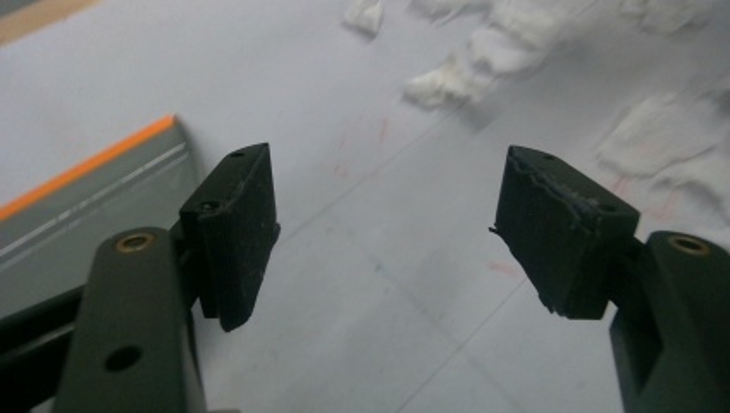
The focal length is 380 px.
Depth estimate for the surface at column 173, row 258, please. Looks like 0.071 m.
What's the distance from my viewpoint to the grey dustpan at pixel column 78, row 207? 0.208 m, roughly.
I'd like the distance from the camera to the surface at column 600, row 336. It's 0.155 m away.
